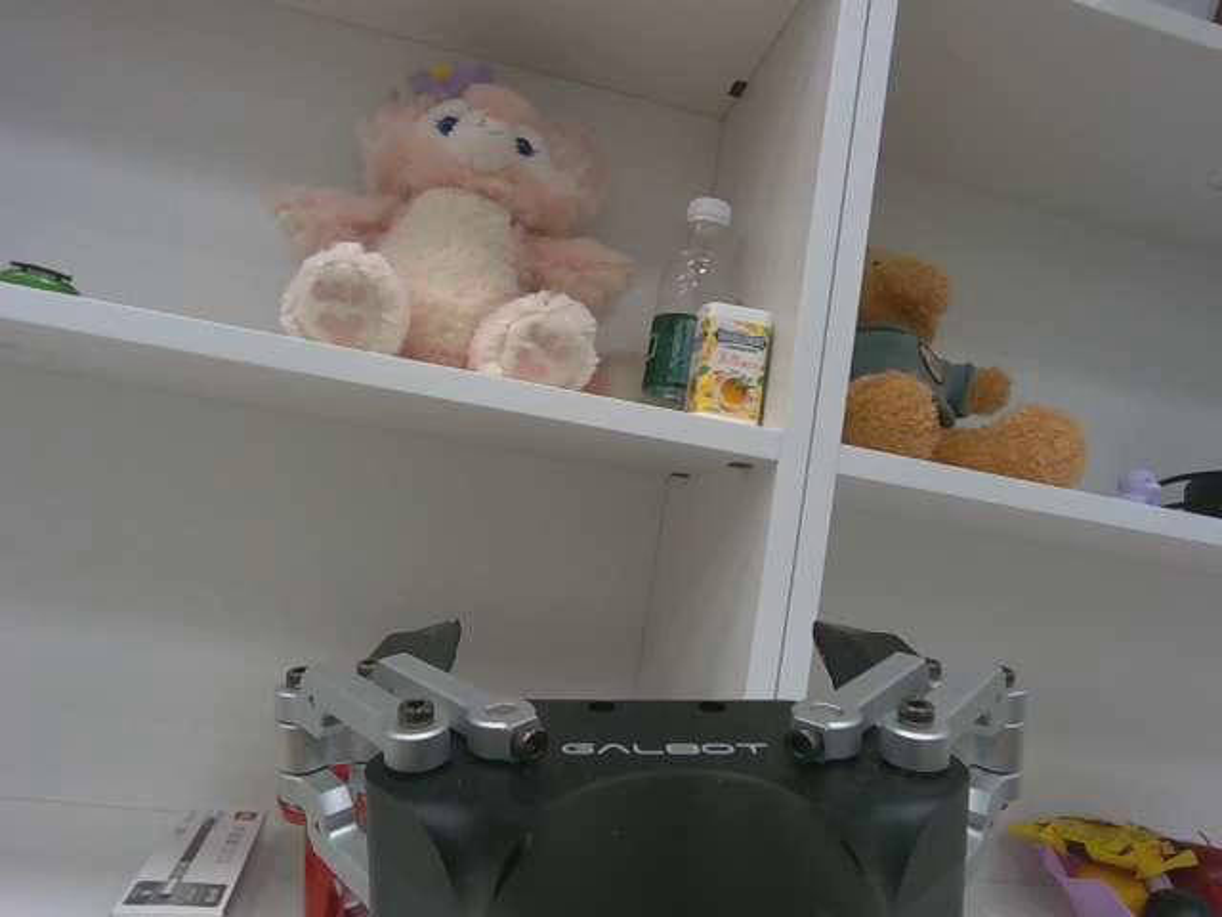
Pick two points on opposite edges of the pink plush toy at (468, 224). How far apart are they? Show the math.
Real span: about 23.0 cm
Edges: (295, 191), (622, 254)
Apparent span = sqrt((622 - 295)^2 + (254 - 191)^2) = 333 px
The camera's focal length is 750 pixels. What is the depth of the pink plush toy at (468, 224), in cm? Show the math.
Distance from the camera = focal length * real span / apparent span = 750 * 23.0 / 333 = 51.8 cm
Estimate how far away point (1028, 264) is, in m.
0.76
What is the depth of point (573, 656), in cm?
64.3
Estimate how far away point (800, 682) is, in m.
0.43
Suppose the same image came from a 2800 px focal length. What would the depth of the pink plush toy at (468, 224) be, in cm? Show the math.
Distance from the camera = focal length * real span / apparent span = 2800 * 23.0 / 333 = 193.4 cm
